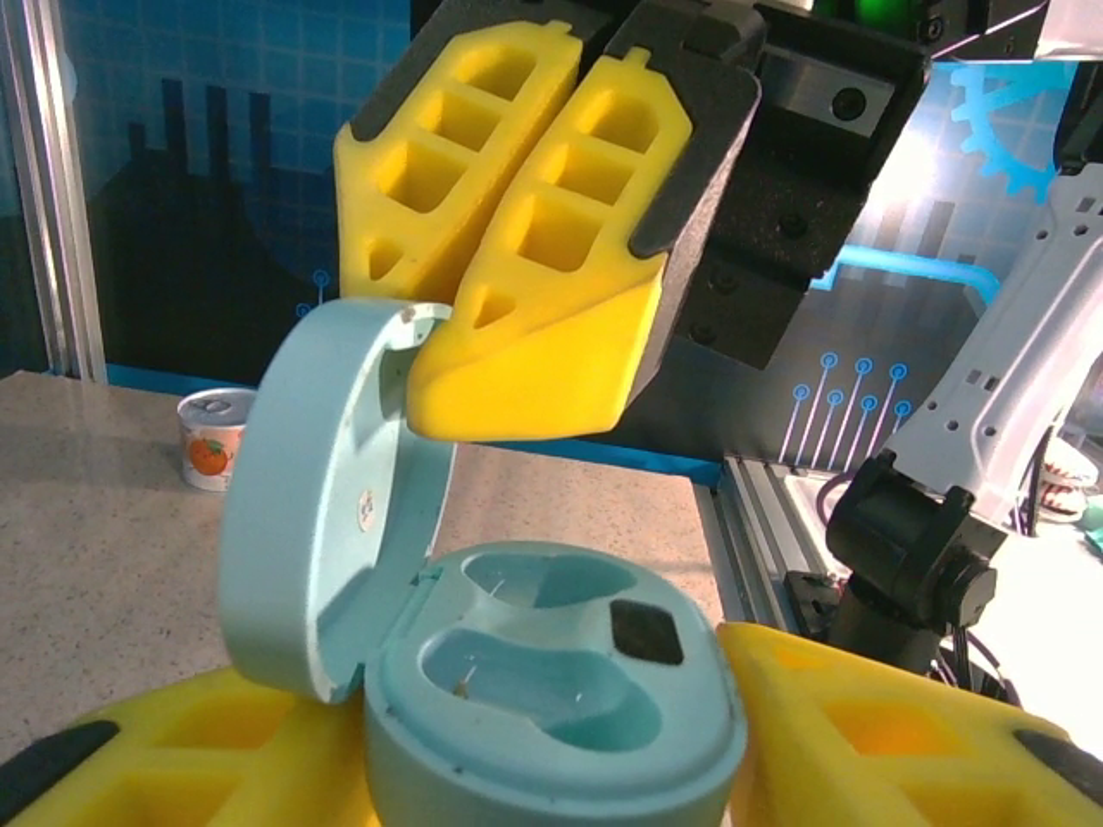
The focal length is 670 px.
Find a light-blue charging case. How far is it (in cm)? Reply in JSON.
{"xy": [548, 688], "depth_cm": 7.4}
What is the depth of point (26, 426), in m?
0.591
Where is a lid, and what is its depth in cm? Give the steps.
Position in the image: (354, 478)
Edge pixels: (288, 689), (385, 302)
Apparent size = √((385 - 288)² + (689 - 302)²) = 399 px
Real size ≈ 4.1 cm
Distance = focal length × real size / apparent size = 670 × 4.1 / 399 = 6.9 cm
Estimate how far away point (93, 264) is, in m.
0.714
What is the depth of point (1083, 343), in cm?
35.3
